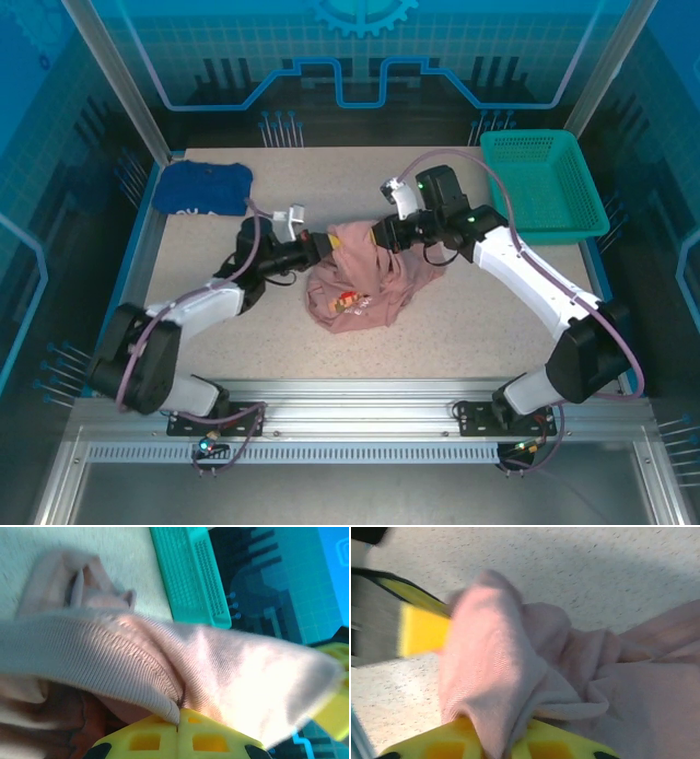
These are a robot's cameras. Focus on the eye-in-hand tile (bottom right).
[request] How far ahead of your fingertips is the t-shirt at pixel (x=490, y=667), counting only the way the gripper faces in inches? Format: JSON
[reply] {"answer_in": 0.3}
[request] Aligning with the t-shirt at pixel (x=490, y=667). Lateral correction? Vertical correction in inches? Format: JSON Positive means right and up.
[reply] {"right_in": -0.1, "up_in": 0.8}
